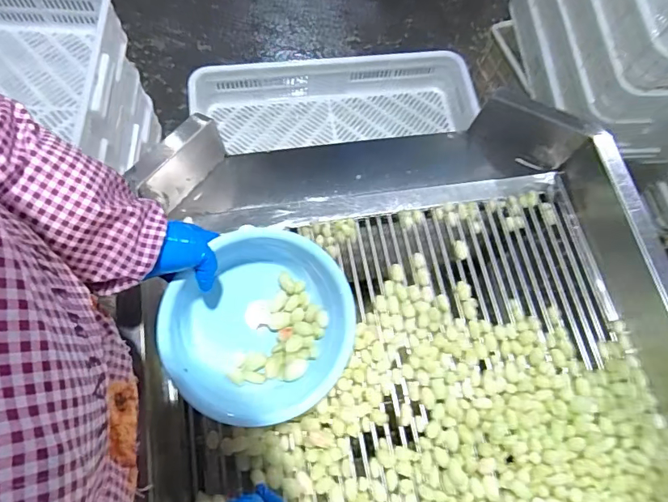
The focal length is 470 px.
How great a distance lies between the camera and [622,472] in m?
0.576

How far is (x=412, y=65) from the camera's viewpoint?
100.3 cm

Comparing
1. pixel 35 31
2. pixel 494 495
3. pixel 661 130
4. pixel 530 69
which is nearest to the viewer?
pixel 494 495

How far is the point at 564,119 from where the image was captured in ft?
2.283

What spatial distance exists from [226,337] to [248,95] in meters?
0.637

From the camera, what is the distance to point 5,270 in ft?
0.669

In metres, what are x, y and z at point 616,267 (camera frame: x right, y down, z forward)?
(0.425, 0.025, 0.704)

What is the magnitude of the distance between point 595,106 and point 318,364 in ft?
2.731

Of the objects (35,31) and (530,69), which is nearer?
(35,31)

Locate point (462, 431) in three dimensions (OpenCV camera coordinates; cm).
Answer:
(16.7, 23.4, 60.4)

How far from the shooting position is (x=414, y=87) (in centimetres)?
103.8

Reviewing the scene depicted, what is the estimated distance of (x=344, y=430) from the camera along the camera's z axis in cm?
60.0

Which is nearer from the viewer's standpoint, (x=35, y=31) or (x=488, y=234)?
(x=488, y=234)

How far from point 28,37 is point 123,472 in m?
0.844

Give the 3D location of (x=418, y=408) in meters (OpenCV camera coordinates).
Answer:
(0.112, 0.208, 0.620)

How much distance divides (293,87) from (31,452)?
0.931 meters

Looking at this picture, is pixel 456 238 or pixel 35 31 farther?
pixel 35 31

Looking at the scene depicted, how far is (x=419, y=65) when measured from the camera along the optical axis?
100.5 centimetres

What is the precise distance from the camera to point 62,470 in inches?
8.18

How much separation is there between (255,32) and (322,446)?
53.77 inches

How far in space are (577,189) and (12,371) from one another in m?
0.778

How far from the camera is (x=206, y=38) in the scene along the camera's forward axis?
152.5cm

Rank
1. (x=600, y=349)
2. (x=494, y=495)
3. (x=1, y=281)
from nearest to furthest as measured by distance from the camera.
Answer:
(x=1, y=281)
(x=494, y=495)
(x=600, y=349)
